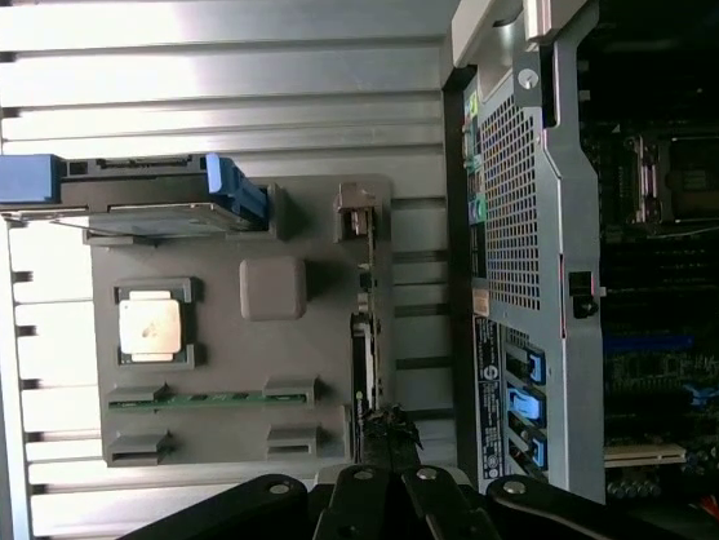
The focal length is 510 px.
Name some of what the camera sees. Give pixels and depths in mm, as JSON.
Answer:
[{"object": "gpu", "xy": [365, 354], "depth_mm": 298}]

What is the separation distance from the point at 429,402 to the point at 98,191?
267mm

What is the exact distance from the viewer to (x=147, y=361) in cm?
35.7

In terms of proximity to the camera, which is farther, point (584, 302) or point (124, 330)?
point (124, 330)

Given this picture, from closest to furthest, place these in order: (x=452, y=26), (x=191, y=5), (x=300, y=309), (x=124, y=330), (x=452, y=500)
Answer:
(x=452, y=500)
(x=300, y=309)
(x=452, y=26)
(x=124, y=330)
(x=191, y=5)

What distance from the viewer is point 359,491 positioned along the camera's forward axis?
0.100m

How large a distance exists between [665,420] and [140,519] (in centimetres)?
39.9

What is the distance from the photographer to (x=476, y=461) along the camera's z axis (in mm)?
367

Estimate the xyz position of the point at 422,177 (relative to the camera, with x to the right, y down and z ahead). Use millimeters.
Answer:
(47, -68, 380)

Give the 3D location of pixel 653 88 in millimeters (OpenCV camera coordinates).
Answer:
(210, -129, 361)

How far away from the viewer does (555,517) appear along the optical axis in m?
0.091

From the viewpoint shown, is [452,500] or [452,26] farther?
[452,26]

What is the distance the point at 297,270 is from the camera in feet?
0.765

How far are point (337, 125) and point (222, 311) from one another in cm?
16.1

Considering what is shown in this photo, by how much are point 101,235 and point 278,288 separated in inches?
6.52

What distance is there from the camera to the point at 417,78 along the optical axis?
37.8cm

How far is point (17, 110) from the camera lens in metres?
0.377

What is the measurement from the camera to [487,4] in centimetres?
24.8
